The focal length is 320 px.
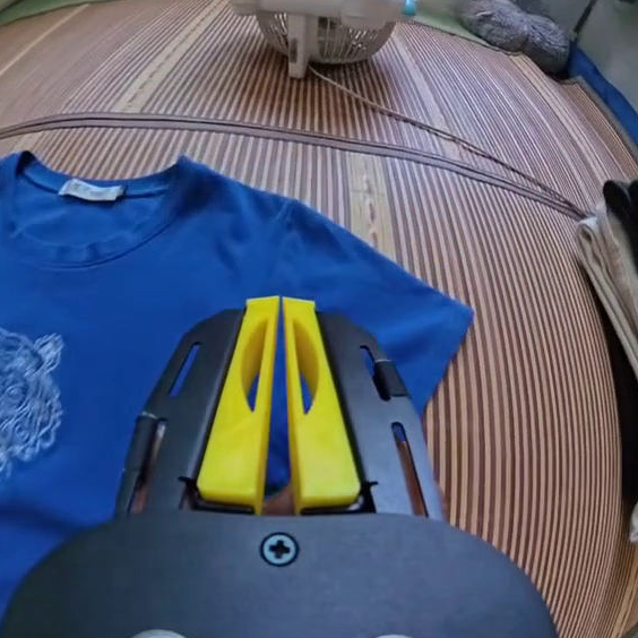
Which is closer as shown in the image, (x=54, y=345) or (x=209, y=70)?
(x=54, y=345)

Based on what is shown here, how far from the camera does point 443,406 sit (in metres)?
0.340

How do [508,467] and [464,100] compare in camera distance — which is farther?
[464,100]

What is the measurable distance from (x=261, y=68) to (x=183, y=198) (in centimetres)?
45.3

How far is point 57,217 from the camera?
0.323 metres

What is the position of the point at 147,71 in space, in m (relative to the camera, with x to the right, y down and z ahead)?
(-0.356, -0.534, 0.489)

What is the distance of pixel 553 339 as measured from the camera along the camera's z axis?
41.0cm

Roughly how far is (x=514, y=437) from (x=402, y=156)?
1.491 ft

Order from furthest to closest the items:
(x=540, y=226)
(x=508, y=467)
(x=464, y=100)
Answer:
1. (x=464, y=100)
2. (x=540, y=226)
3. (x=508, y=467)

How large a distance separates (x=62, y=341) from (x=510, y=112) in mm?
1098

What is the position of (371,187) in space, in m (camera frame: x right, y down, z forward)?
(0.082, -0.194, 0.447)

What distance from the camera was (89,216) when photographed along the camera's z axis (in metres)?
0.335

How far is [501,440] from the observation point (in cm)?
33.8

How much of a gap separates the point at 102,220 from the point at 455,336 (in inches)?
18.37

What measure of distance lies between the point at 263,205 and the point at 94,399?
299mm

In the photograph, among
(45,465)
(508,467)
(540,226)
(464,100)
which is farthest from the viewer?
(464,100)

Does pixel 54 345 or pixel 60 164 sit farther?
pixel 60 164

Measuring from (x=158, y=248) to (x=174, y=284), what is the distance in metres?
0.055

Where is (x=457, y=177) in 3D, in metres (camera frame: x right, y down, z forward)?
(0.249, -0.244, 0.500)

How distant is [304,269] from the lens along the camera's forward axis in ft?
1.179

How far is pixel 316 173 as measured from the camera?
0.439m

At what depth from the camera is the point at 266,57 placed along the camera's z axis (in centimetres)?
59.1

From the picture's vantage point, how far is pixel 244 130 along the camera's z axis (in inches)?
17.90
